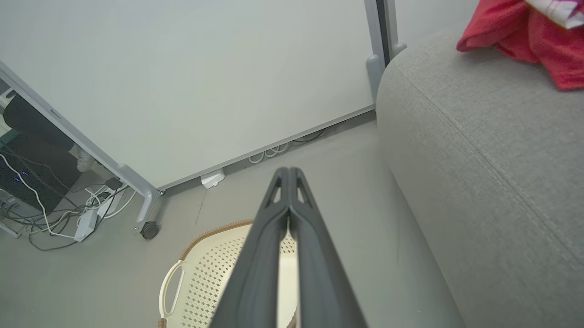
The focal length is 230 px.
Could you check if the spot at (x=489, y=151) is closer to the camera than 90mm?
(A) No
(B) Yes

A

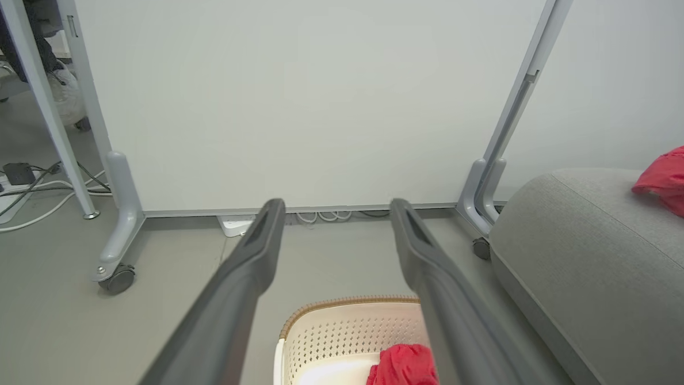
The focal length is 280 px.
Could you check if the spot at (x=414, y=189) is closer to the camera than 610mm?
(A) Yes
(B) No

B

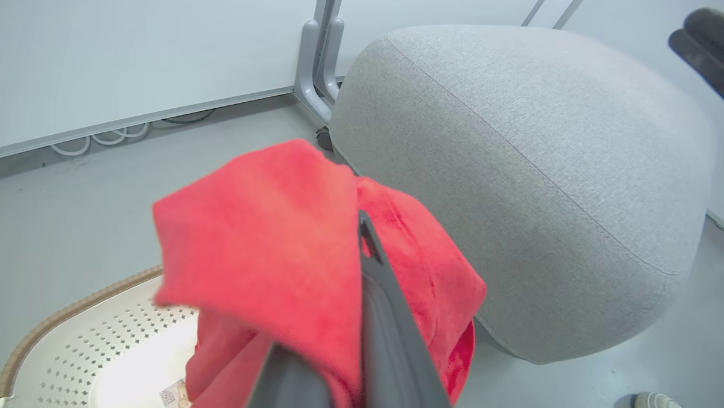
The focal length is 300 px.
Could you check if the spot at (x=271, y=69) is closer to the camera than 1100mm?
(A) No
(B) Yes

B

